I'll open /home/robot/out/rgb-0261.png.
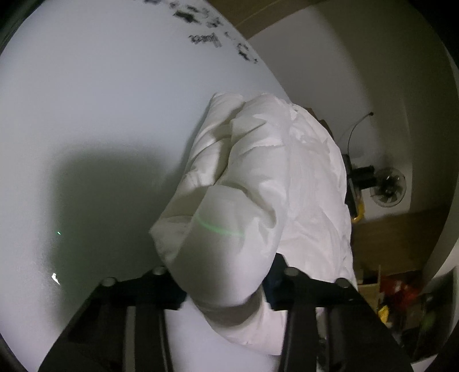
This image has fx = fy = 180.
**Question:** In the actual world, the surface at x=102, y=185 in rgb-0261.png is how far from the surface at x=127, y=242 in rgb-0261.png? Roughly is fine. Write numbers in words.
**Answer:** four centimetres

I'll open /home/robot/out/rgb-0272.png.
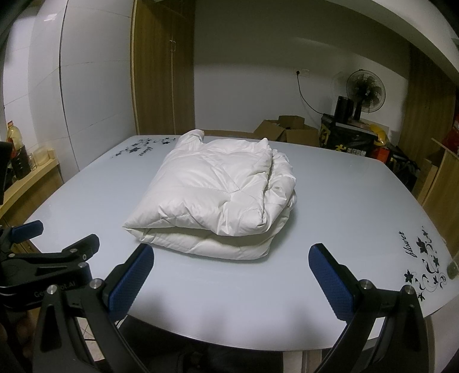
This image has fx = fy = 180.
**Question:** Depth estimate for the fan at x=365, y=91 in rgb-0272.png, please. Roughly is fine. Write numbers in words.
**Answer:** one hundred twenty-two centimetres

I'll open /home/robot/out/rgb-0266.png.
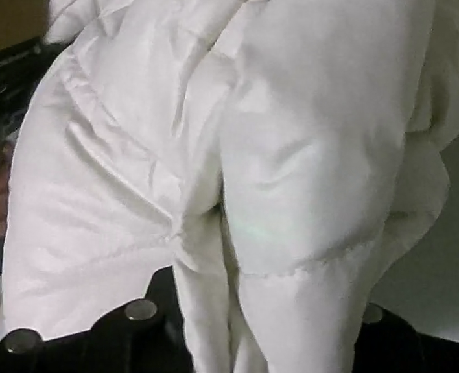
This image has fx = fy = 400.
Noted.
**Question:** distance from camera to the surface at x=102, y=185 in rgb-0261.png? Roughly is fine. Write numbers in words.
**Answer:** ten centimetres

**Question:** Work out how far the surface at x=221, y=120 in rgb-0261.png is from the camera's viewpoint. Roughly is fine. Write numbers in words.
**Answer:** sixteen centimetres

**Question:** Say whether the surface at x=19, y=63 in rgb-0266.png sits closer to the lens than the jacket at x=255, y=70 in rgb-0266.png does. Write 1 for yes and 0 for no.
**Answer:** 0

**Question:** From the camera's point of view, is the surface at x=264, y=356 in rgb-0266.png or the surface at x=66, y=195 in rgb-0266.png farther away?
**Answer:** the surface at x=66, y=195 in rgb-0266.png

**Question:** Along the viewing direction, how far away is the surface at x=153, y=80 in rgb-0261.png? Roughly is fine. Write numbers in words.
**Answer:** fourteen centimetres

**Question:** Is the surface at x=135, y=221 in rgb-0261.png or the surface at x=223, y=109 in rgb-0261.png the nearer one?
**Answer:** the surface at x=135, y=221 in rgb-0261.png

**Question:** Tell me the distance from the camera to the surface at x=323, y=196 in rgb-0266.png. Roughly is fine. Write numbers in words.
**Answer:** six centimetres

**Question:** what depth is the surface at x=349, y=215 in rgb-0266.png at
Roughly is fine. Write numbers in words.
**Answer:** seven centimetres

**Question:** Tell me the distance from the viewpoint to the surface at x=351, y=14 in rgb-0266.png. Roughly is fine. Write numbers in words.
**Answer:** seven centimetres

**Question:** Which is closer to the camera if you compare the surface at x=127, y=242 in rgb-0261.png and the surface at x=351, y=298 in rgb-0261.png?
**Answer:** the surface at x=351, y=298 in rgb-0261.png

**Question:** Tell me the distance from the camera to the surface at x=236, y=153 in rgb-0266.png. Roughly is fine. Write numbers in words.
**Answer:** seven centimetres

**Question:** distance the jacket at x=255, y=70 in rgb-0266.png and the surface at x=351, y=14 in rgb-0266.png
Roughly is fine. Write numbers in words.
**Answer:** two centimetres

